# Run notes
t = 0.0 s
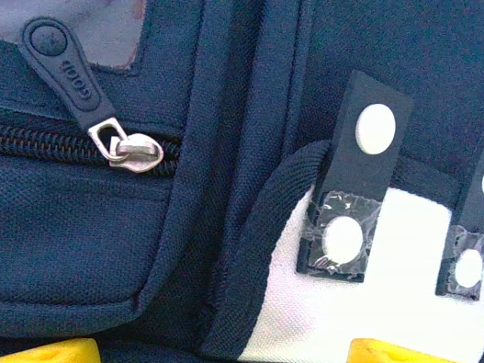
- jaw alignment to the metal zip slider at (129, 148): left by 2 cm; up by 4 cm
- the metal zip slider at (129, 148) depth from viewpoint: 9 cm
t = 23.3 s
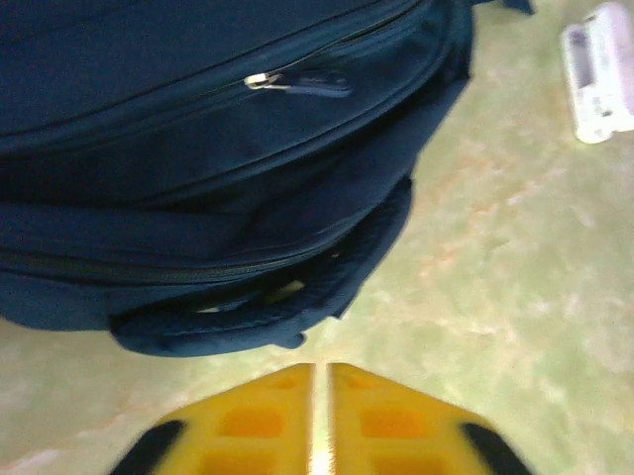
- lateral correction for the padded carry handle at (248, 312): left
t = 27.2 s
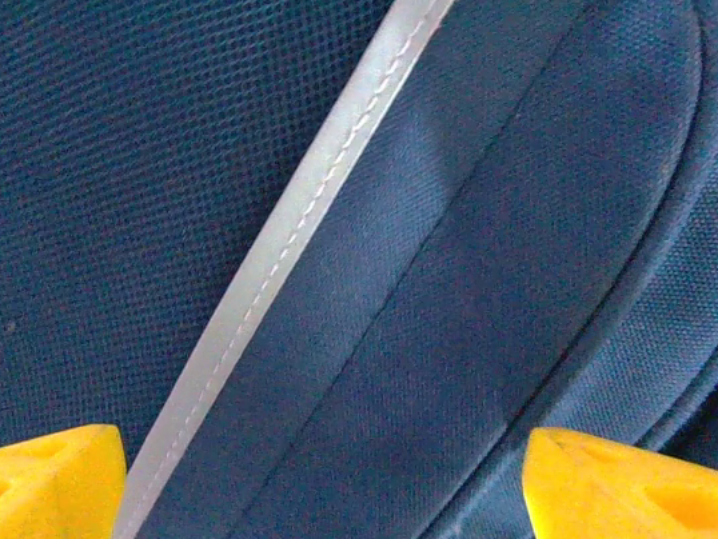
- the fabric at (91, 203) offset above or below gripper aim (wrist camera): up by 3 cm
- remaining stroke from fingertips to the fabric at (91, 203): 3 cm
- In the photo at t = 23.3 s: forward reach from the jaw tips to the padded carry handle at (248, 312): 6 cm
